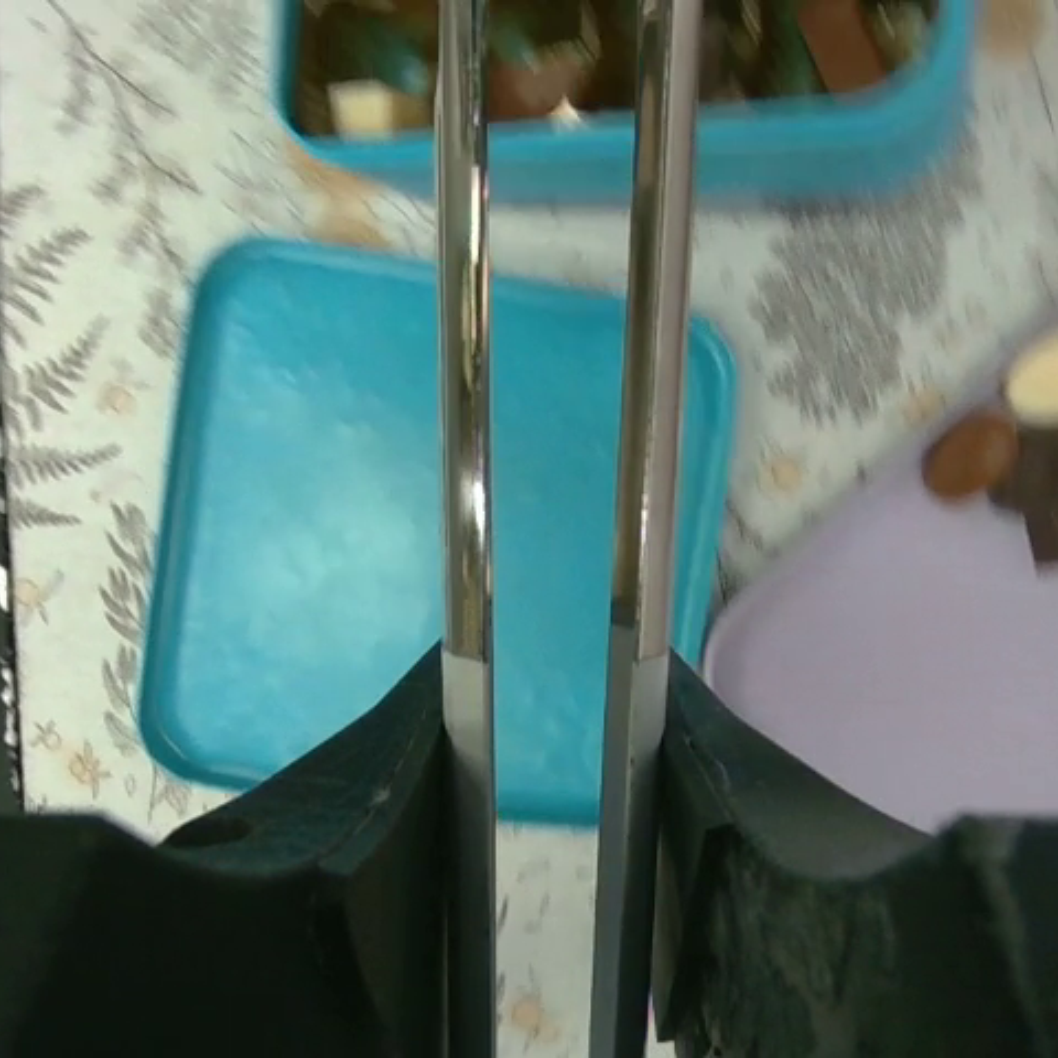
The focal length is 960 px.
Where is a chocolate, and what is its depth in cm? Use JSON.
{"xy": [975, 450], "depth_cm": 32.8}
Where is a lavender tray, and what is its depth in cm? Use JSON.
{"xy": [957, 677], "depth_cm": 35.2}
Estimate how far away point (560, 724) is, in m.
0.34
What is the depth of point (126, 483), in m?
0.32
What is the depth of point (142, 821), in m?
0.33
